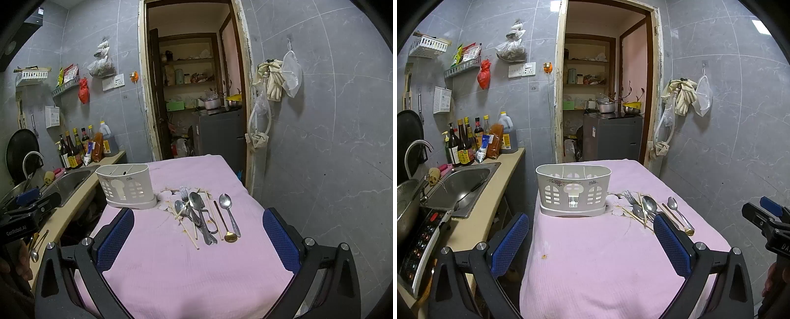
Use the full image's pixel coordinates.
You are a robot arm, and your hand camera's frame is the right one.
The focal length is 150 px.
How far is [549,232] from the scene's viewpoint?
1.126 feet

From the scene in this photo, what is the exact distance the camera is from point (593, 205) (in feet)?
1.29

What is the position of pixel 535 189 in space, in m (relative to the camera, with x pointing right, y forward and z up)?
(-0.411, 1.057, -0.135)

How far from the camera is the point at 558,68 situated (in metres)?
0.75

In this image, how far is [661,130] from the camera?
1.04m

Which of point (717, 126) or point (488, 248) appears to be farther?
point (717, 126)

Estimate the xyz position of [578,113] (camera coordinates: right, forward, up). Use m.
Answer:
(-0.179, 2.073, 0.834)

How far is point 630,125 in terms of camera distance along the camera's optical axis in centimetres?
141.7

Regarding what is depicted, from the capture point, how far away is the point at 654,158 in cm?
110.2

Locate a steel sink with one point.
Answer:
[463, 187]

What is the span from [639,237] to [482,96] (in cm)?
108.9

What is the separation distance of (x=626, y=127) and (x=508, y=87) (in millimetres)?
1103

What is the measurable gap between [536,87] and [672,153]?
3.496 feet

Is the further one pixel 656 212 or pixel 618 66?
pixel 618 66

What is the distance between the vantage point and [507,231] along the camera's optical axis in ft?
0.26

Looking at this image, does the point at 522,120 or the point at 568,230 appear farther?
the point at 522,120

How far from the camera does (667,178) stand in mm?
1126

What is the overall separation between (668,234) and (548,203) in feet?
1.12
